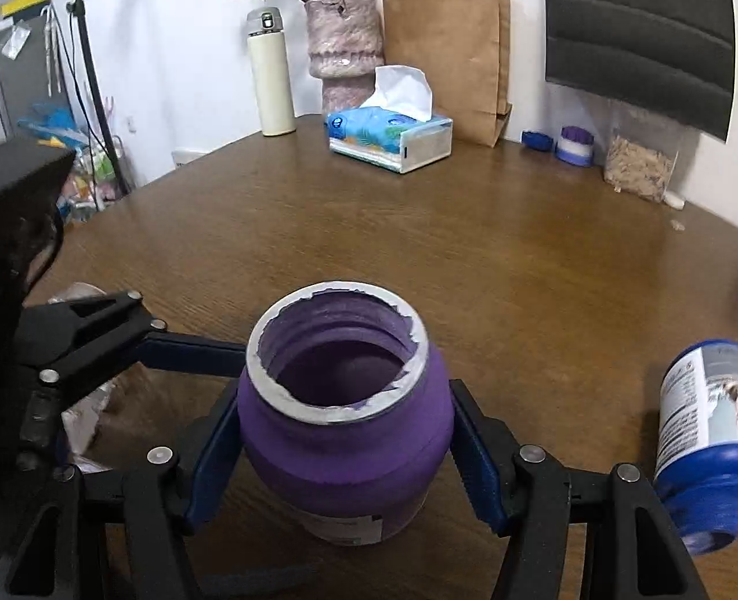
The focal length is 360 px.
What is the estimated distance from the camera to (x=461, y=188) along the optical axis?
368 mm

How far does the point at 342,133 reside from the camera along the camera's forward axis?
16.72 inches

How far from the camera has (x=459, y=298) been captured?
9.34 inches

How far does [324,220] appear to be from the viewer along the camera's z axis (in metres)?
0.323

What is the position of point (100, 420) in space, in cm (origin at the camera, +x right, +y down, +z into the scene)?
(-16.2, 7.6, 16.3)

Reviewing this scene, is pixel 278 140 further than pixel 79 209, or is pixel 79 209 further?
pixel 79 209

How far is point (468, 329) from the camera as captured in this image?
215mm

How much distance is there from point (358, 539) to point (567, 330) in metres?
0.182

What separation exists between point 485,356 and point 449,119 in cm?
33.5

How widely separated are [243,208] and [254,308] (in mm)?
166

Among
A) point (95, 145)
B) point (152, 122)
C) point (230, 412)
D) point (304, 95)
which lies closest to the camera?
point (230, 412)

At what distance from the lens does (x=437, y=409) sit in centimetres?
8.7

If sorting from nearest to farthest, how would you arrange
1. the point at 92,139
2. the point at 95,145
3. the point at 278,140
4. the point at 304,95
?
the point at 278,140
the point at 304,95
the point at 95,145
the point at 92,139

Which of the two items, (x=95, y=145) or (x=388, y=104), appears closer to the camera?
(x=388, y=104)

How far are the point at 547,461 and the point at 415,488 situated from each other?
0.034 meters

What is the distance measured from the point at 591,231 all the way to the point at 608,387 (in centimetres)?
19.0

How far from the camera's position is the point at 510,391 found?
180mm

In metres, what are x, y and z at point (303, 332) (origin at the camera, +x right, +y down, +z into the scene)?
(-0.018, 0.009, 0.099)

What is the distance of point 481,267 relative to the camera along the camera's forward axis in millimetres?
262

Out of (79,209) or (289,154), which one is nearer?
(289,154)

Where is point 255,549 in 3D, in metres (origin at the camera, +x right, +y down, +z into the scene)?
(-0.047, 0.109, 0.121)

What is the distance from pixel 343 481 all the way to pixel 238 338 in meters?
0.165

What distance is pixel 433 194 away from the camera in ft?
1.168
